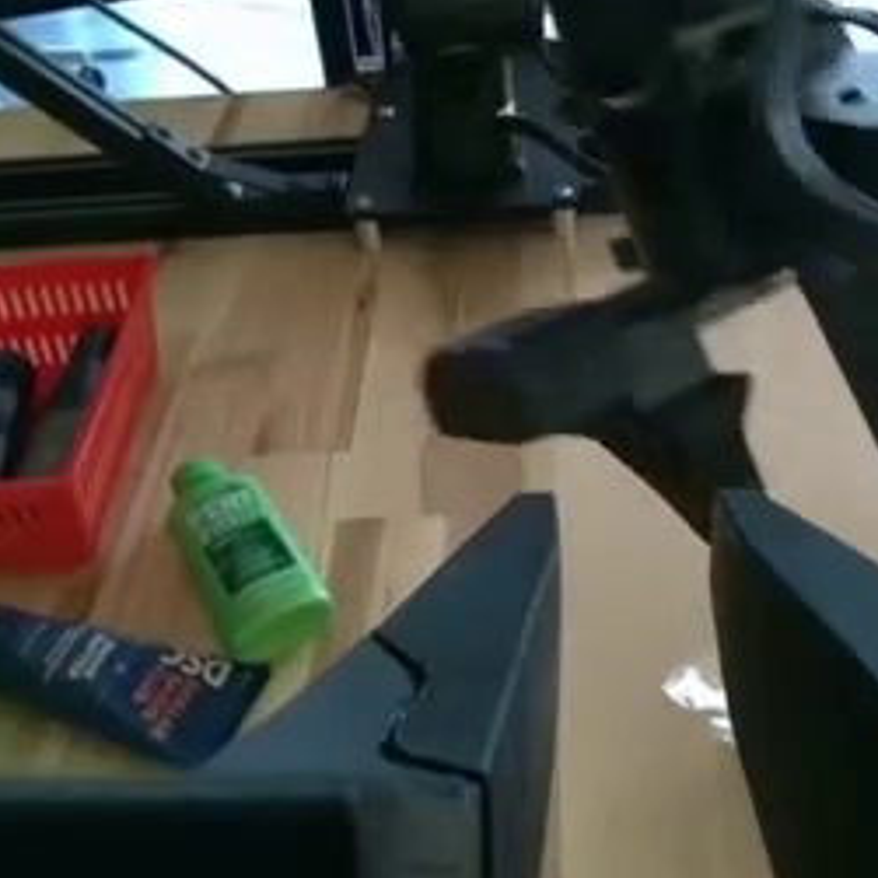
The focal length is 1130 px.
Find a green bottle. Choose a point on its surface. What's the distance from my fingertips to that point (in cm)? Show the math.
Where the fingertips would meet: pixel (654, 525), depth ≈ 10.9 cm
Green bottle: pixel (260, 585), depth ≈ 39.7 cm
Forward = object depth - fingertip depth = 39.7 - 10.9 = 28.8 cm
Right of the fingertips ≈ -11.1 cm
Down from the fingertips ≈ 7.0 cm
Straight-line distance = √(forward² + right² + down²) = √(28.8² + (-11.1)² + 7.0²) = 31.6 cm
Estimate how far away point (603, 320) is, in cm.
25.2
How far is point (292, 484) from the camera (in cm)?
47.2
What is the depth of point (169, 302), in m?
0.583
